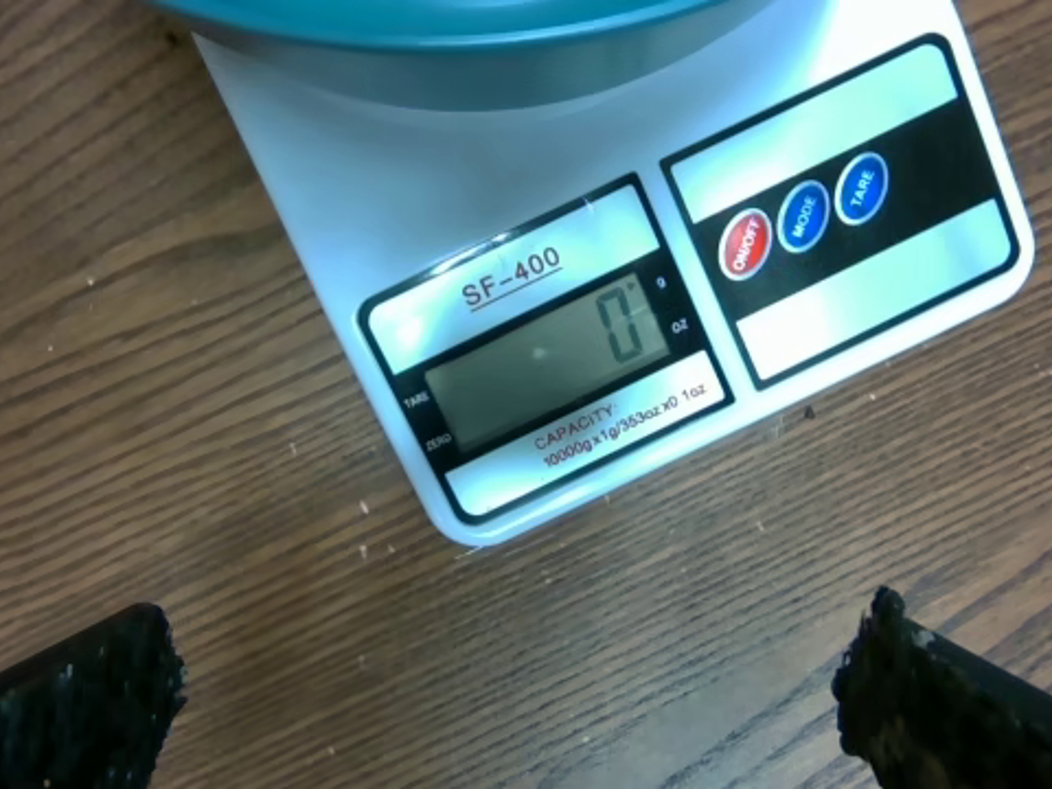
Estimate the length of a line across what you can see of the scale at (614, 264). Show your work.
Actual span: about 15.2 cm
Opposite edges: (323, 302), (968, 44)
Apparent span = sqrt((968 - 323)^2 + (302 - 44)^2) = 695 px
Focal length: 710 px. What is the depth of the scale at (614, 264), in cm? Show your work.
Distance = focal length * actual span / apparent span = 710 * 15.2 / 695 = 15.5 cm
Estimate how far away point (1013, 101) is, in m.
0.18
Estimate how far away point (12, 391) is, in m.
0.17
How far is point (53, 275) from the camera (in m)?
0.17
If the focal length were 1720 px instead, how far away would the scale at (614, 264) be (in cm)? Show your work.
Distance = focal length * actual span / apparent span = 1720 * 15.2 / 695 = 37.6 cm
